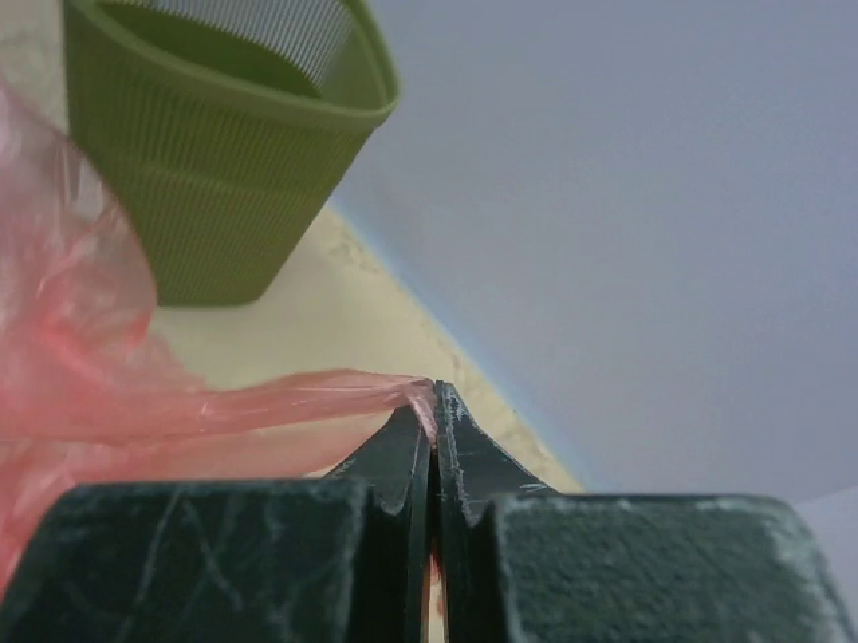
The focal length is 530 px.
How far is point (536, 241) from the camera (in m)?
0.656
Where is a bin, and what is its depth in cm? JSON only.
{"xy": [221, 114], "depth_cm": 35.0}
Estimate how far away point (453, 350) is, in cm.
74.2
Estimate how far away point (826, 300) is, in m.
0.514
